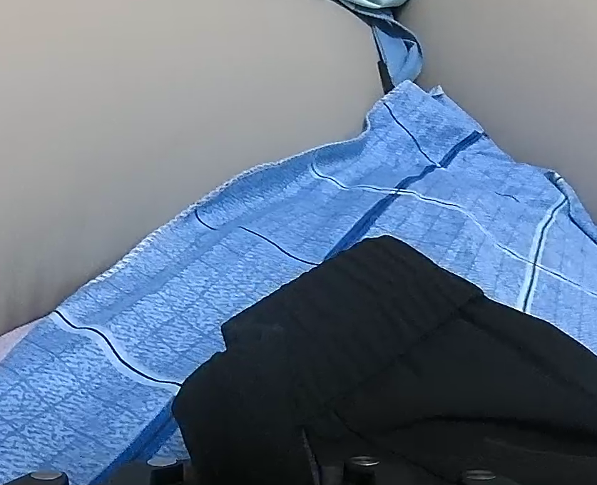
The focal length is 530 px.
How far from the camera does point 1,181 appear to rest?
8.19 inches

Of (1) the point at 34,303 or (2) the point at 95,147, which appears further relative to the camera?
(2) the point at 95,147

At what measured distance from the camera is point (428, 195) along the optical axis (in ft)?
1.166

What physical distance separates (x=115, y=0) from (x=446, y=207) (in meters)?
0.249

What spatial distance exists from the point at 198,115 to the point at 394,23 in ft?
0.918

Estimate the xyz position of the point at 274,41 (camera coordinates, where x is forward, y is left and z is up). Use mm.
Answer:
(373, 16, 149)

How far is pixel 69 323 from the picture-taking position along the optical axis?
0.675ft

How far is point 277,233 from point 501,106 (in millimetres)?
300

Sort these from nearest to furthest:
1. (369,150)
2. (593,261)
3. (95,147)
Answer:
1. (95,147)
2. (593,261)
3. (369,150)

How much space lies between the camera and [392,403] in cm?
16.0

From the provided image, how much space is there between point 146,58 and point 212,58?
1.94 inches

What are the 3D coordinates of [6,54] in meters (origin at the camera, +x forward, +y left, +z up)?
(0.226, 0.143, 0.099)

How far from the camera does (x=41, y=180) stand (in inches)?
8.81

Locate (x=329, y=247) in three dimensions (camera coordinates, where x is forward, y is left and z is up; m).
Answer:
(0.284, -0.016, -0.002)

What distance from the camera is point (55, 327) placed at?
7.94 inches

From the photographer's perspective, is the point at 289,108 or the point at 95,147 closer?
the point at 95,147

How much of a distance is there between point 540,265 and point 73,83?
0.291m

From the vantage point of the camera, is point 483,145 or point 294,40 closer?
point 294,40

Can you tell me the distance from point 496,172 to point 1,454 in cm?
41.9

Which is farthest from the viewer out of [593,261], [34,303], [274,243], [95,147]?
[593,261]

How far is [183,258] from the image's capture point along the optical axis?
0.847ft

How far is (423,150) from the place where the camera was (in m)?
0.441

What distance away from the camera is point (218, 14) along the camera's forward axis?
347 millimetres
